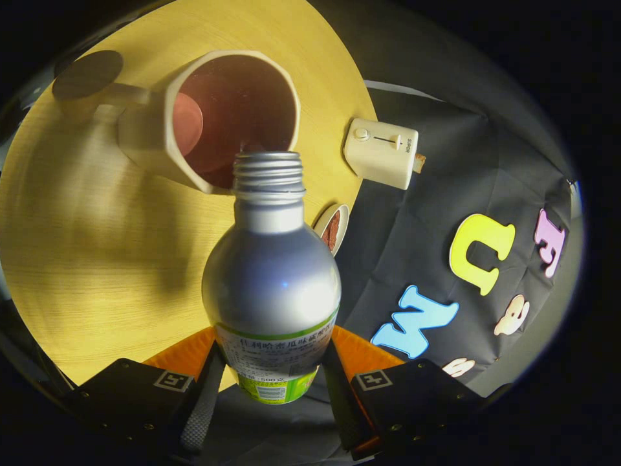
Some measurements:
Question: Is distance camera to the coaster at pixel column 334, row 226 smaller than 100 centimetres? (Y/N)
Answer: Y.

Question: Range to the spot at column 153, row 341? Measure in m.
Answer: 0.21 metres.

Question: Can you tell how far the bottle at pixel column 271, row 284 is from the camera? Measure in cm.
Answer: 7 centimetres.

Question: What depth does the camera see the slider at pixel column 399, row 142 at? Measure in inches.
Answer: 18 inches.

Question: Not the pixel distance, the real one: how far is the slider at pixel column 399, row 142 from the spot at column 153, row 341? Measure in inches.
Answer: 27 inches.

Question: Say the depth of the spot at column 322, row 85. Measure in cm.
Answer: 36 centimetres.

